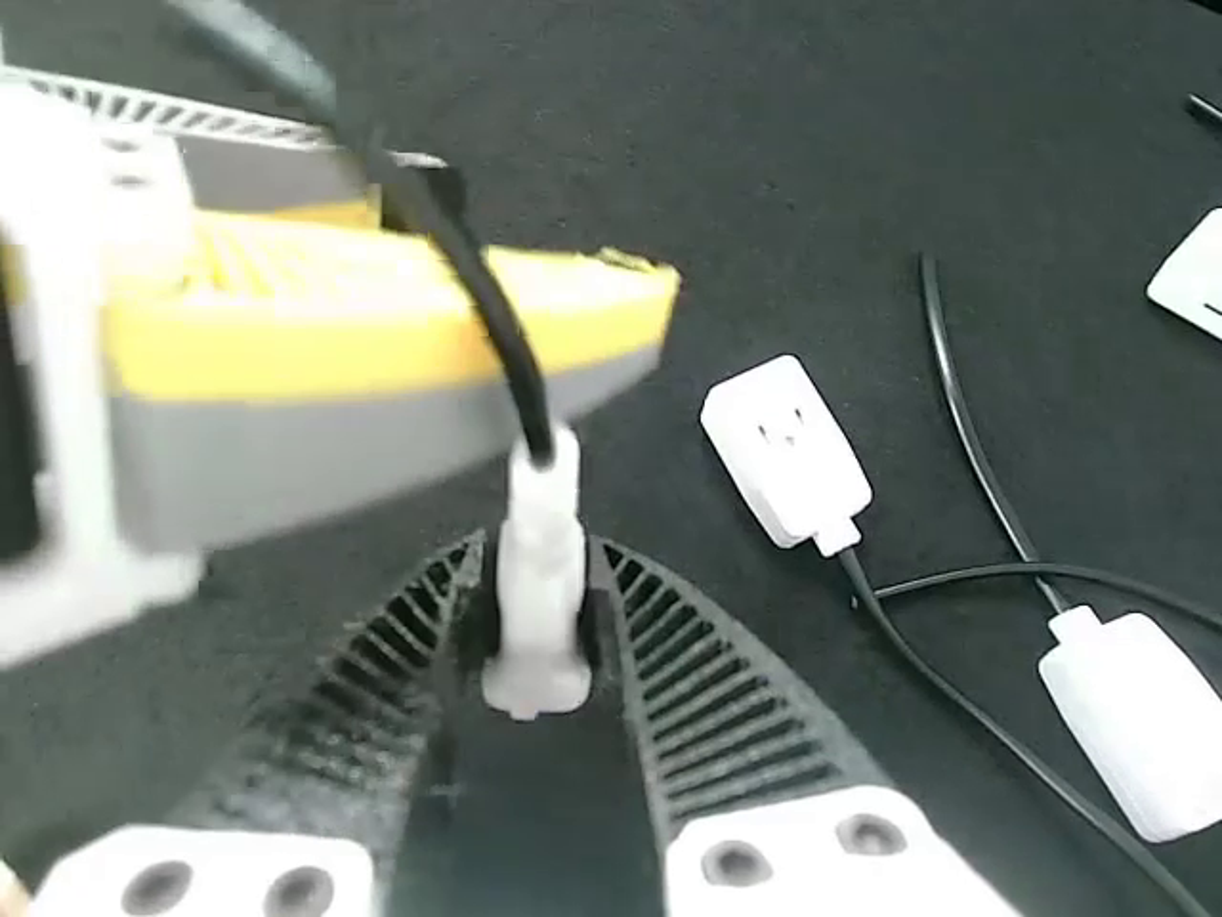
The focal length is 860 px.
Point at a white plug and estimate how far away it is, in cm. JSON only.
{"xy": [537, 574], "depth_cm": 12.0}
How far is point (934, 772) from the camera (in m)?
0.213
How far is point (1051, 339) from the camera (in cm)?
26.6
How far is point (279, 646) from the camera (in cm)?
22.2
